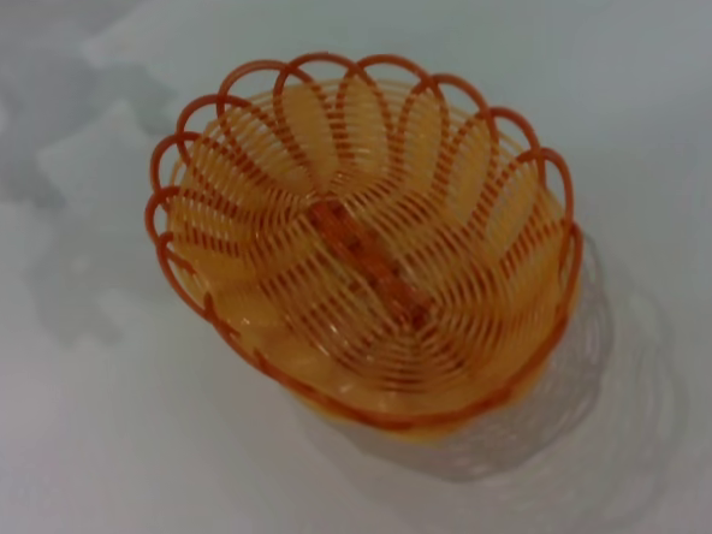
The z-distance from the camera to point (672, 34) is 0.33 meters.
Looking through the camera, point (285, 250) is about 0.28 meters away.
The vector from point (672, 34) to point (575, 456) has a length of 0.21 meters.
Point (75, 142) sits 0.34 meters from the camera.
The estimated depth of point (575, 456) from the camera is 0.22 meters.
